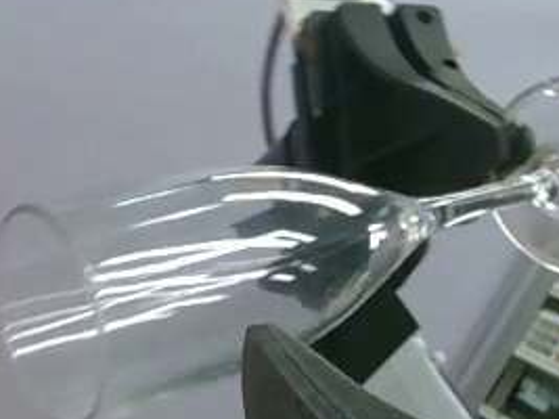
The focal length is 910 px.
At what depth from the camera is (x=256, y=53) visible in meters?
0.853

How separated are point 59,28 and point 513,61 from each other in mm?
453

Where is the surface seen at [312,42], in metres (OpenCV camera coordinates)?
(0.013, -0.076, 0.428)

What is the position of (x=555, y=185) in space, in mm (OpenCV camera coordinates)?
(100, -9, 366)

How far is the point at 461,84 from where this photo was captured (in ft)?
1.307

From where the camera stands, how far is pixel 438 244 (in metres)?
0.956

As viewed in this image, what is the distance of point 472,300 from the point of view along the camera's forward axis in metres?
0.984

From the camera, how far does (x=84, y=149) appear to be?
0.802 metres

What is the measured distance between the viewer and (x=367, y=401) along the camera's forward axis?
0.108 meters

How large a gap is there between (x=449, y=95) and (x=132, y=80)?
0.476 metres

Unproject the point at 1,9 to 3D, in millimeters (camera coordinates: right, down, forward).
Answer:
(-239, -173, 751)

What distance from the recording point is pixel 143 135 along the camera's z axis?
822mm

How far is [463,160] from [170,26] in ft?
1.636

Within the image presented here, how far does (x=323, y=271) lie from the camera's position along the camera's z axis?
267 millimetres

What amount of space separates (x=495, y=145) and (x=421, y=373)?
23.2 cm

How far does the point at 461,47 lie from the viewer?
0.929m
